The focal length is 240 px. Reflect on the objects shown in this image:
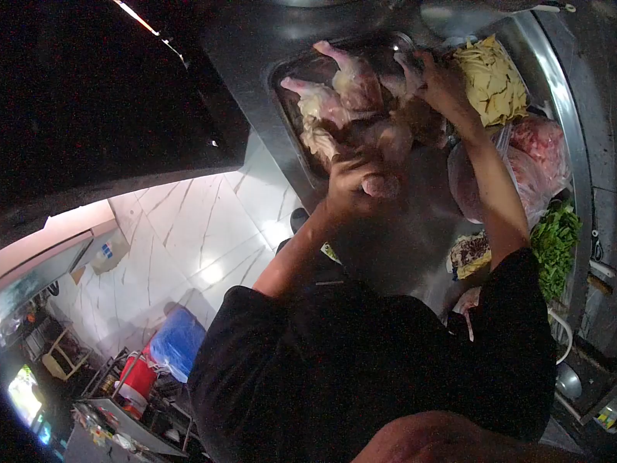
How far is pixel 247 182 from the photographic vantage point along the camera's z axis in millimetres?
1241

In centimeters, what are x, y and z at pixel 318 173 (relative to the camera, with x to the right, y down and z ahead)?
(1.6, -10.2, 40.6)

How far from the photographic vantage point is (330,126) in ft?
1.279

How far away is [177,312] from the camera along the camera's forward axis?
4.639 feet

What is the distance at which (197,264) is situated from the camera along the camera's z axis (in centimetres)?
139.4

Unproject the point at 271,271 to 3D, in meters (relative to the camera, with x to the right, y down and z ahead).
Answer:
(-0.060, 0.063, 0.369)

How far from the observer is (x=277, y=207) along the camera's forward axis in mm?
1289

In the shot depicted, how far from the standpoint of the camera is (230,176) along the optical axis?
122.7 centimetres

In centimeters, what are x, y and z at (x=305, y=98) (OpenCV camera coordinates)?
(-1.0, -24.0, 38.1)

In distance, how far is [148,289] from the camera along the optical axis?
151.7cm

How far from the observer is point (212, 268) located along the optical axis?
1400 millimetres

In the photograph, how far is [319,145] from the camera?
0.346 m
